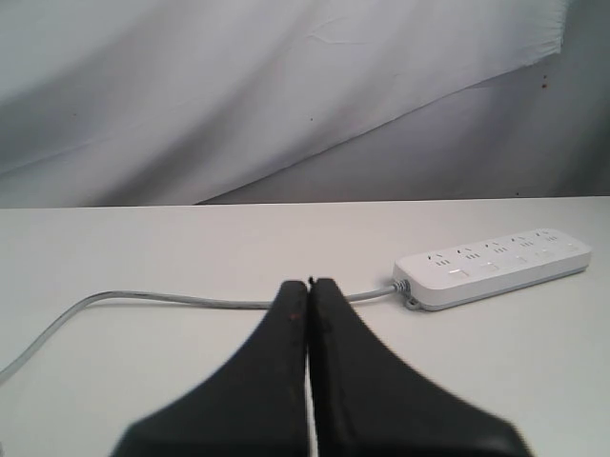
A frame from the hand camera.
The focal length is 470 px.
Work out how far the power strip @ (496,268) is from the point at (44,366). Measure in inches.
17.6 inches
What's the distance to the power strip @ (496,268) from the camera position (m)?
0.515 meters
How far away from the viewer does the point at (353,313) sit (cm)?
9.4 centimeters
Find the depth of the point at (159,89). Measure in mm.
919 millimeters
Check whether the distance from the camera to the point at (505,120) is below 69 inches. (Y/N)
Y
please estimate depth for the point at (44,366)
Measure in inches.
15.6 inches
